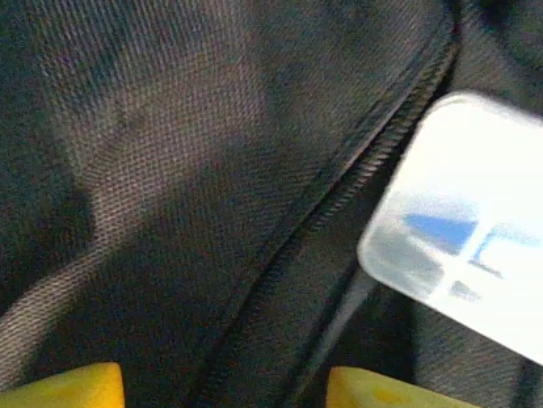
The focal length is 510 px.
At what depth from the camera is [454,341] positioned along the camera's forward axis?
12.0 cm

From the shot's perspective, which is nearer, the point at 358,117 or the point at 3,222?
the point at 3,222

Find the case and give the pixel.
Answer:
(513, 286)

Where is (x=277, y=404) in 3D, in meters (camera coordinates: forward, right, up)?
(0.111, 0.001, -0.044)

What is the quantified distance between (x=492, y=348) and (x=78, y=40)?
11.3cm

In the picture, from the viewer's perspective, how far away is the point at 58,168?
0.308 ft

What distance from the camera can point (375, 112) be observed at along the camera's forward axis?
11.0 cm

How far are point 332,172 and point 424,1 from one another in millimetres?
40

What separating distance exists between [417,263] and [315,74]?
4.5 cm

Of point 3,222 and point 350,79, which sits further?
point 350,79

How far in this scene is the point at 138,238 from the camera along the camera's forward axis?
0.10 metres

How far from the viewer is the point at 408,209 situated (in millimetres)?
109

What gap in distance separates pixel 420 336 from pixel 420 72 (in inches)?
2.29

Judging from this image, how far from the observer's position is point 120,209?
100mm

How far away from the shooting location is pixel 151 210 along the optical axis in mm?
103

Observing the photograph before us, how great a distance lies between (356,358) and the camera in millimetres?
120

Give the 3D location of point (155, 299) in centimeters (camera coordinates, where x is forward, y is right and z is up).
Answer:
(10.5, -2.4, -2.0)
